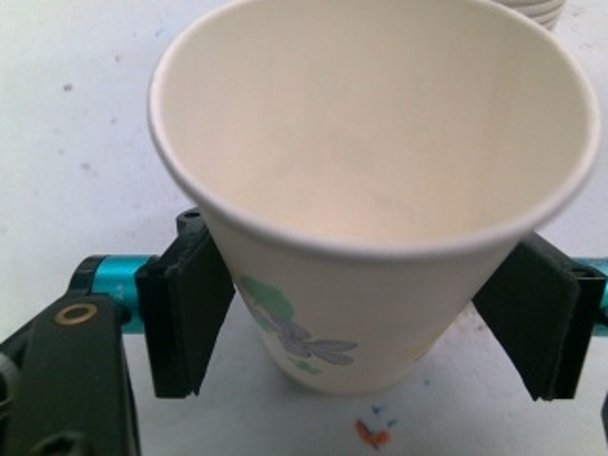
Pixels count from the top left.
> How far from the camera would you say the point at (500, 114) is?
[A] 0.022 meters
[B] 0.040 meters
[C] 0.012 meters
[D] 0.073 meters
D
> camera distance: the point at (297, 413) less than the point at (569, 301)?
[A] No
[B] Yes
A
> Give the depth of the point at (346, 149) relative to the camera.
[A] 0.288 meters
[B] 0.097 meters
[C] 0.167 meters
B
